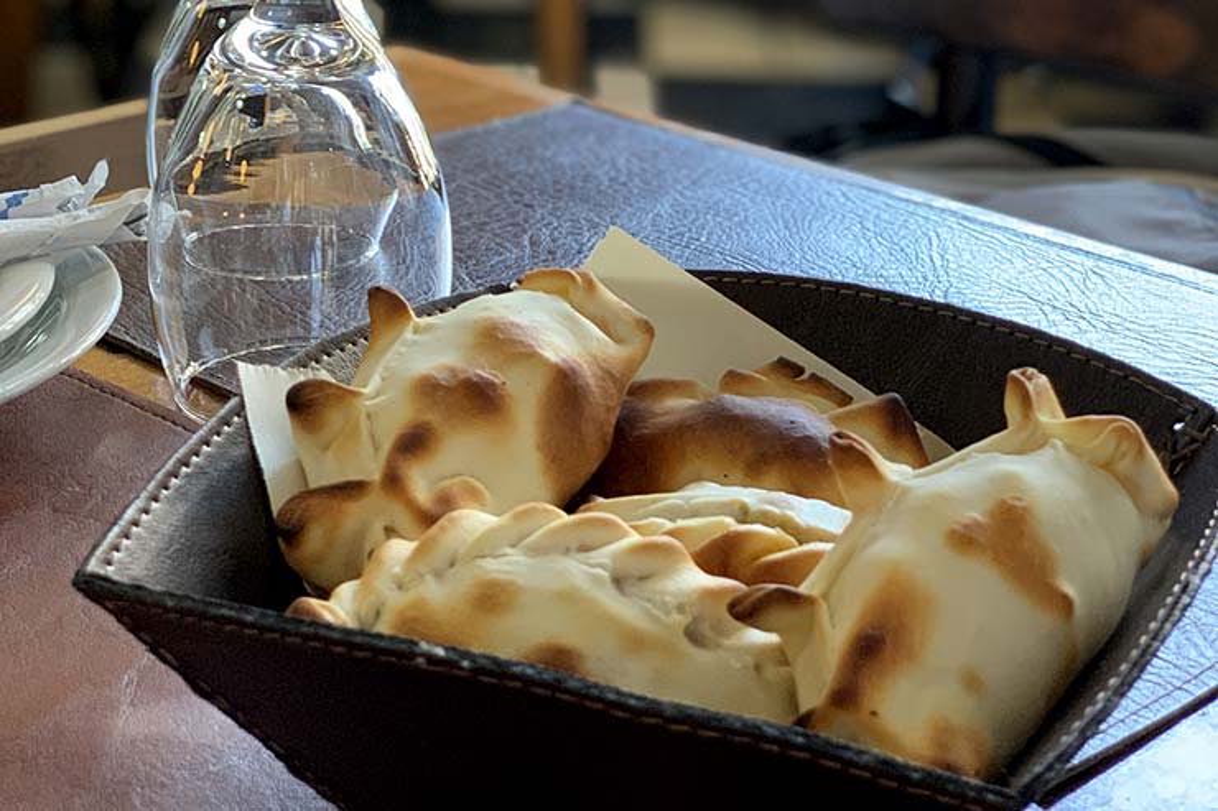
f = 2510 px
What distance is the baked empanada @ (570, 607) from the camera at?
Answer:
0.571 m
